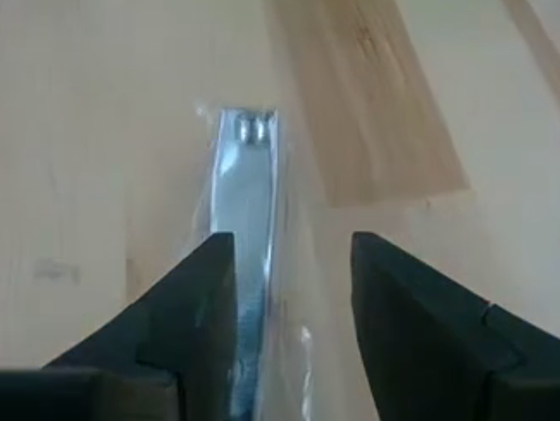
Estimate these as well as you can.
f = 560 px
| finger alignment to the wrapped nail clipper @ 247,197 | 1.1 cm left, 0.1 cm up |
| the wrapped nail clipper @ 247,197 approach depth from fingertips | 2.6 cm |
